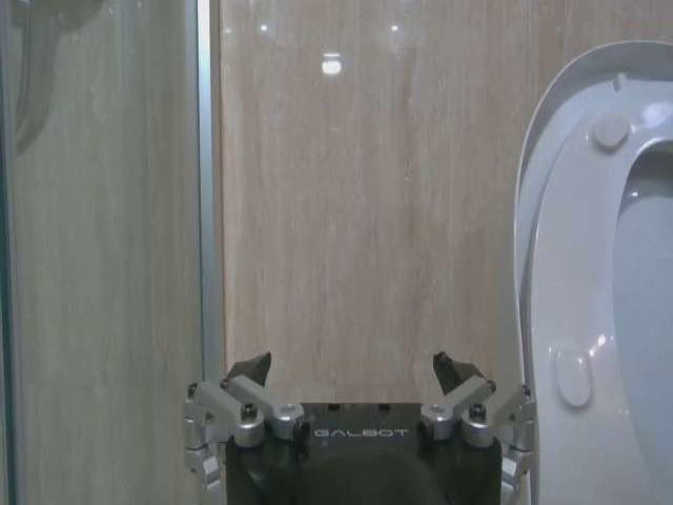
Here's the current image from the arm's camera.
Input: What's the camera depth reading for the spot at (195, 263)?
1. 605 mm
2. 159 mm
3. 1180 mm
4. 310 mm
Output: 1
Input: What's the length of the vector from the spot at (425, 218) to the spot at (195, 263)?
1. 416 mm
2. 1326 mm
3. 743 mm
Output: 1
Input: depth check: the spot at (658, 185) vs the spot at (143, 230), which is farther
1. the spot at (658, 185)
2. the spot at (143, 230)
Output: 2
